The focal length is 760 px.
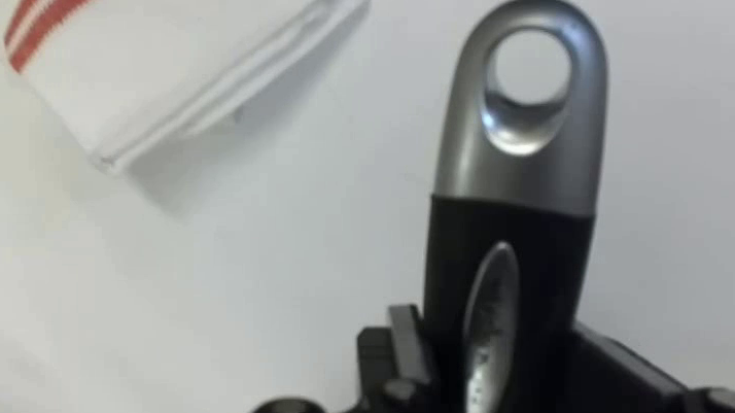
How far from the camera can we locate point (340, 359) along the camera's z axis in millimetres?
376

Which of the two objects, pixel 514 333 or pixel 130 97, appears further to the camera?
pixel 130 97

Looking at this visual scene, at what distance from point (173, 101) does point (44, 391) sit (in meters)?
0.215

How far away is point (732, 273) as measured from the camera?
31.8 cm

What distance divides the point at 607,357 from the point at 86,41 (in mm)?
267

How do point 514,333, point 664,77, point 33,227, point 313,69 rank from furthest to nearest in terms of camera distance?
point 33,227
point 313,69
point 664,77
point 514,333

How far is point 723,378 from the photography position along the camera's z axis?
32.2 centimetres

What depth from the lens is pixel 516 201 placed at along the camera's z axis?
0.466 feet

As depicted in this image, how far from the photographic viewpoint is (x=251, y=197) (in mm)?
382

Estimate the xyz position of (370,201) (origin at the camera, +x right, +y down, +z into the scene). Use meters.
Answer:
(0.001, -0.002, 0.364)

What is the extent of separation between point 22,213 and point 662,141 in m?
0.337

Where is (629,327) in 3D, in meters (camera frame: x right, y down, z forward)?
(0.115, 0.053, 0.333)

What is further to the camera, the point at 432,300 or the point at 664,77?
the point at 664,77

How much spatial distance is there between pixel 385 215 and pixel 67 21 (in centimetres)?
16.5

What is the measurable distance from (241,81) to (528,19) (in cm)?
21.6

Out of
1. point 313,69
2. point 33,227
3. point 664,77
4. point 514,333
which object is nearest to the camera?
point 514,333

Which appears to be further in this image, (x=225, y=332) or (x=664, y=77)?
(x=225, y=332)

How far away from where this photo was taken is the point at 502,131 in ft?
0.468

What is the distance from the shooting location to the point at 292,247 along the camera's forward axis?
14.89 inches

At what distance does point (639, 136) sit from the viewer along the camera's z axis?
0.325 metres

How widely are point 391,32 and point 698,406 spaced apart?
0.257 m

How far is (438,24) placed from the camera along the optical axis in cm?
34.7

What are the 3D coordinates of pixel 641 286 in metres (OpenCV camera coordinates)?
(0.118, 0.035, 0.330)
